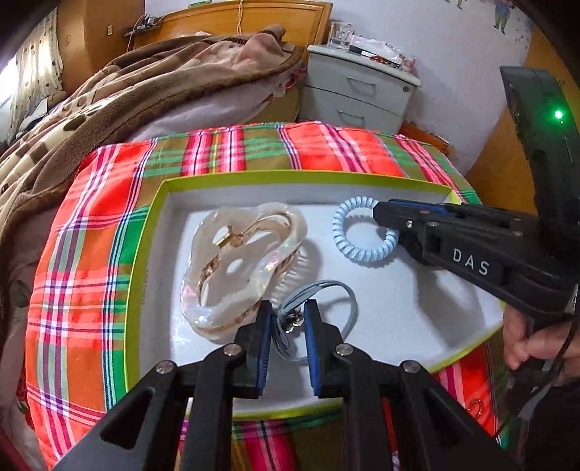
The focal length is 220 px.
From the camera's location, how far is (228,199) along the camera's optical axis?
6.62 inches

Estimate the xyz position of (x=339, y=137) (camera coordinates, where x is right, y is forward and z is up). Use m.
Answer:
(0.066, 0.246, 0.139)

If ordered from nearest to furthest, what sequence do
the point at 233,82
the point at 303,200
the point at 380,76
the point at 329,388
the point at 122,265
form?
the point at 329,388 < the point at 122,265 < the point at 303,200 < the point at 233,82 < the point at 380,76

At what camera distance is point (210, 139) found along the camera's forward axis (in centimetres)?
22.7

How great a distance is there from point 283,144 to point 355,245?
0.439 ft

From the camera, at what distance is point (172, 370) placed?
0.209 feet

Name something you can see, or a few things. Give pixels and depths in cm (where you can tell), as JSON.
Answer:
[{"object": "tray", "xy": [144, 232], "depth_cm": 11.9}, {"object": "spiral hair tie", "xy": [347, 246]}]

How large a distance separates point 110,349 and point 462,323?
10.57 inches

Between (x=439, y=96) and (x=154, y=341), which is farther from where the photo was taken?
(x=439, y=96)

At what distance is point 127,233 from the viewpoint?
14.9cm

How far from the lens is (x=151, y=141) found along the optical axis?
8.47 inches

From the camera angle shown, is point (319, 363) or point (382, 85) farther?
point (382, 85)

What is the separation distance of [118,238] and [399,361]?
0.755 ft

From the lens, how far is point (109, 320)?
11.2 cm

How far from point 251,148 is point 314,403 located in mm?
228

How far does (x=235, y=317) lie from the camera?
0.340 ft

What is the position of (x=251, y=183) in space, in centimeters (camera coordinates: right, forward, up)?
(-2.7, 16.1, 4.9)

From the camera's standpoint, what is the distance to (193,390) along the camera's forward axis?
0.208ft
